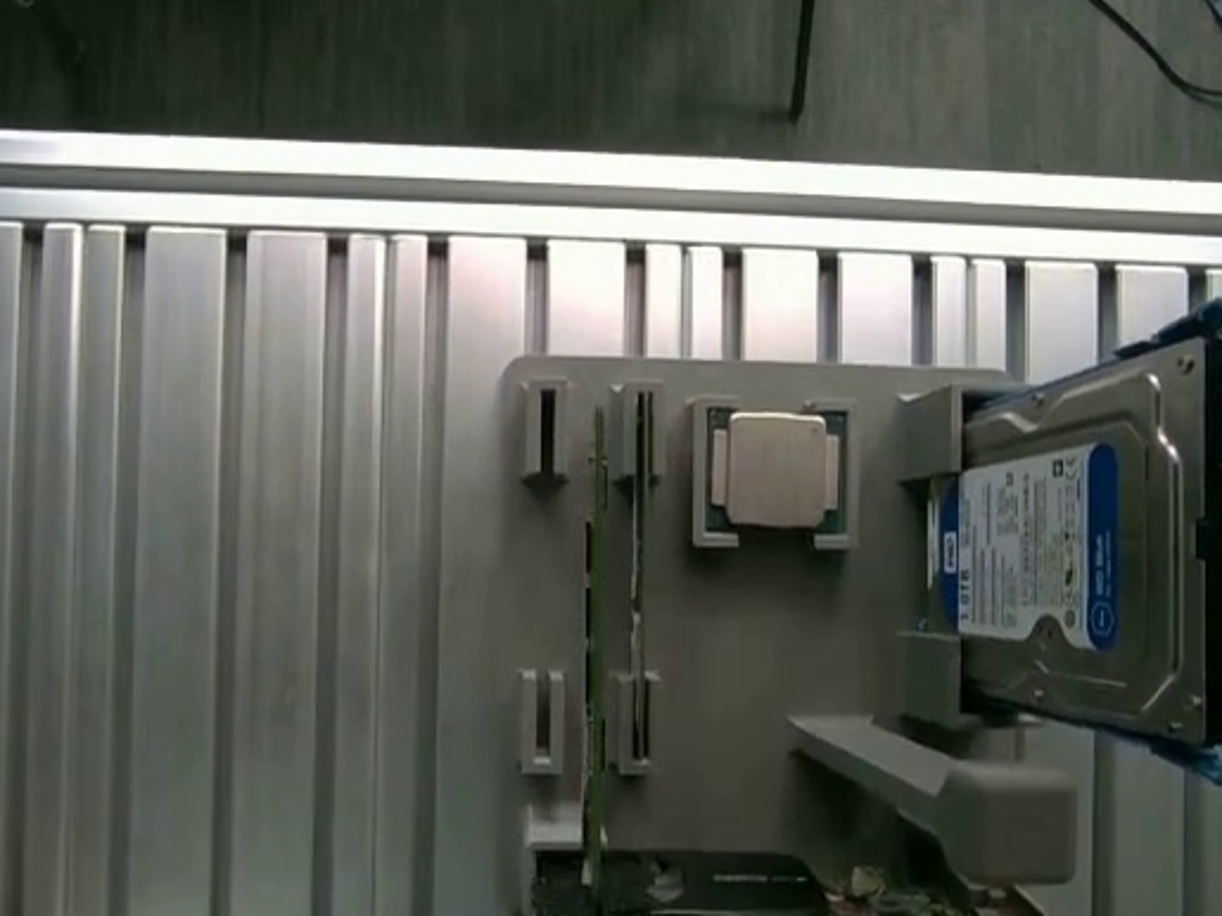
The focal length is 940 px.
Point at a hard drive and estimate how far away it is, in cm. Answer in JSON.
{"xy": [1106, 528], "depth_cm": 26.0}
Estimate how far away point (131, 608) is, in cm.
36.4
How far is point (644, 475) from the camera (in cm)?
34.7
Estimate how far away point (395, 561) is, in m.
0.370
